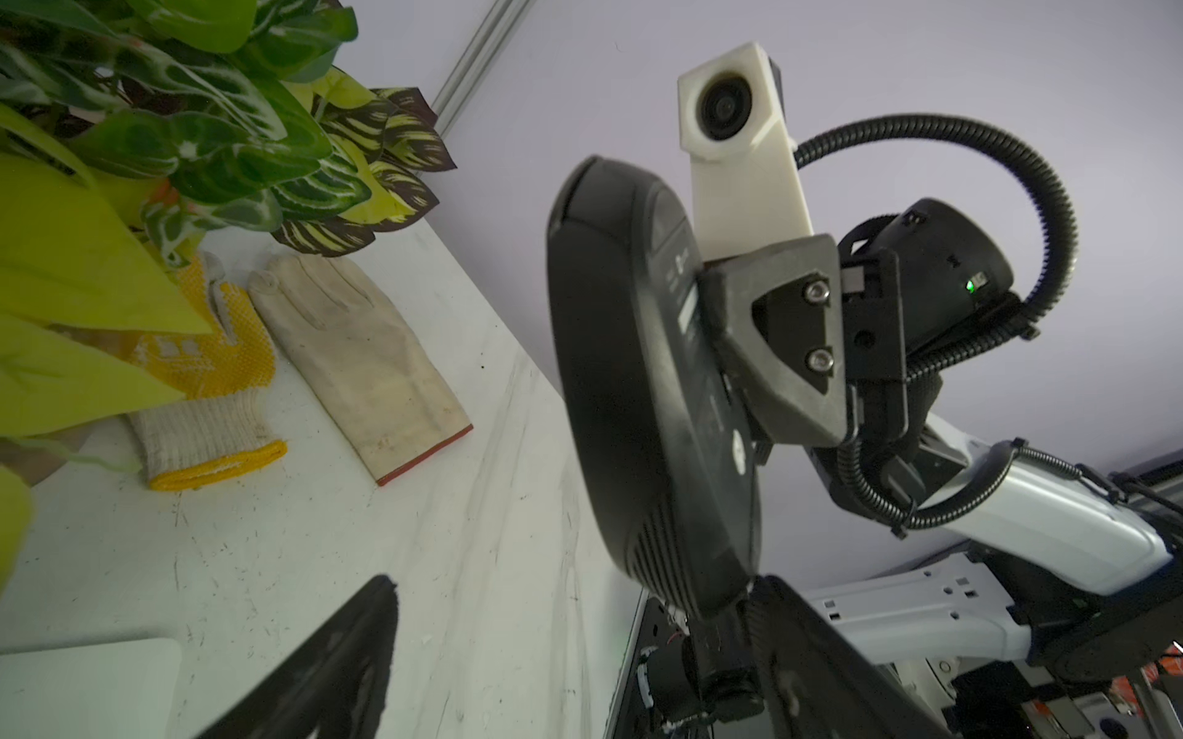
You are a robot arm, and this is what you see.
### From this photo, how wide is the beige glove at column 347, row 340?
I'd say 12.0 cm.

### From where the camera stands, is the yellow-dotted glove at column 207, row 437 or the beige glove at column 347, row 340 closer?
The yellow-dotted glove is closer to the camera.

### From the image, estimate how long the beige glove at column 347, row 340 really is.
About 23.2 cm, I think.

